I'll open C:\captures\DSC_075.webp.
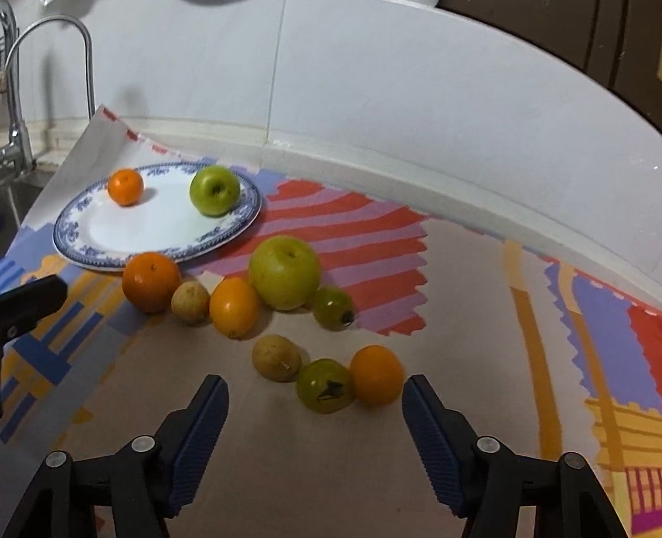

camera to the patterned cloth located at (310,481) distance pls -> Approx. 13.5 cm.
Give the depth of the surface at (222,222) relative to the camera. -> Approx. 28.6 cm.
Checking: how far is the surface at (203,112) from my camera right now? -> Approx. 37.4 cm.
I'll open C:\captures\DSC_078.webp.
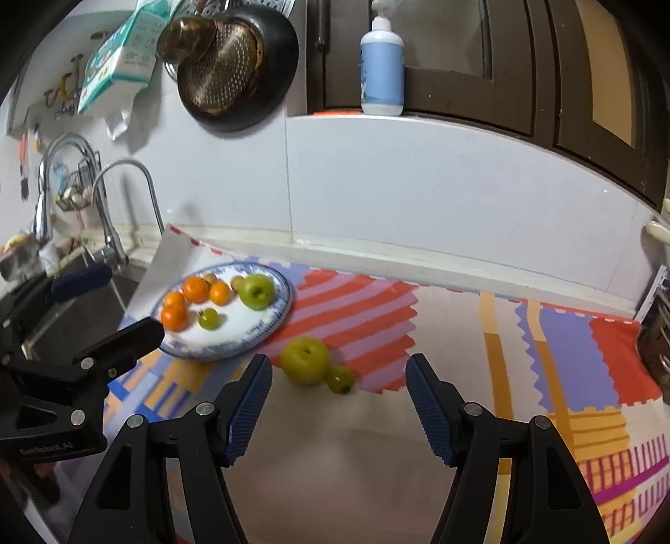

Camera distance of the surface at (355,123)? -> Approx. 29.0 cm.
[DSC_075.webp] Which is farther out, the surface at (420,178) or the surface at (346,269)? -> The surface at (420,178).
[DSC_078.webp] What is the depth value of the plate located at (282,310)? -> Approx. 32.8 cm.
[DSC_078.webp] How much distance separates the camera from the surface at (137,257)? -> Approx. 50.6 cm.
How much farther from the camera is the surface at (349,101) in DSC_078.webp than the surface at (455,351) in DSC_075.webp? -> 10.6 cm.
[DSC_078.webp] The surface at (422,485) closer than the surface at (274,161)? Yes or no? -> Yes.
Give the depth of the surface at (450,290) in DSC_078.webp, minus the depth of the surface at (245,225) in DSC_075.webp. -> 9.0 cm.
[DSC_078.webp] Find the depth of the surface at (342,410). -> Approx. 22.8 cm.
